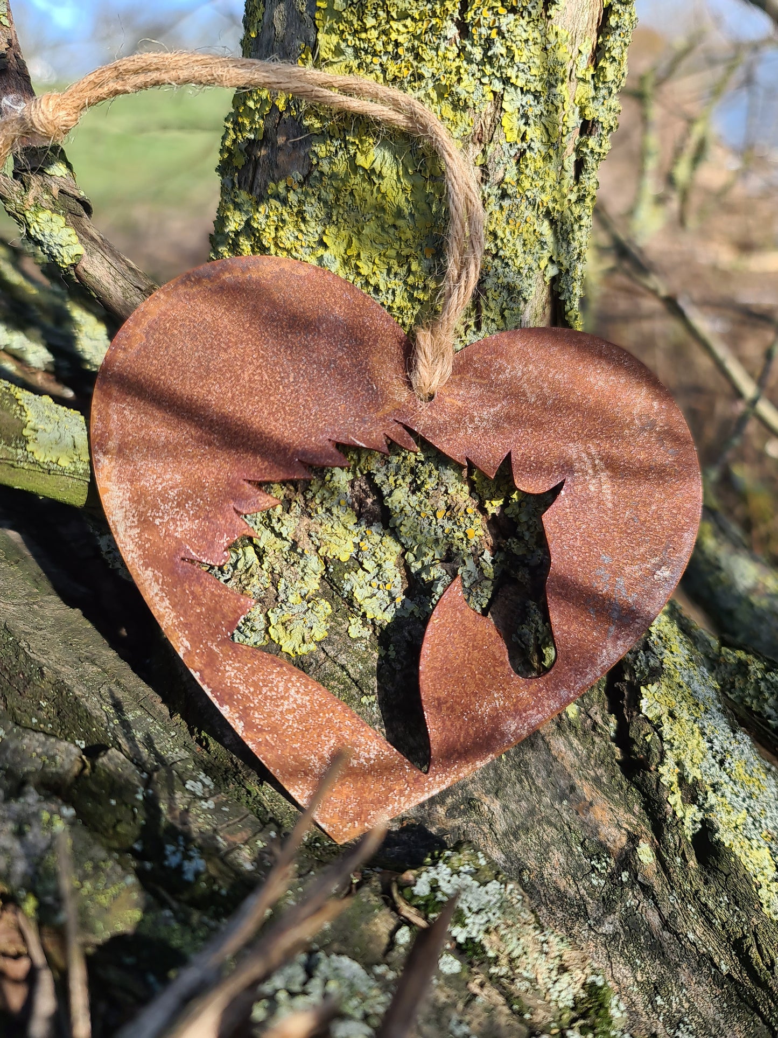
Please work out how wide the heart-shaped metal ornament is.
A. 5 centimetres
B. 10 centimetres
B
How far does the camera sit from the heart-shaped metal ornament?
A. 10 centimetres
B. 17 centimetres
B
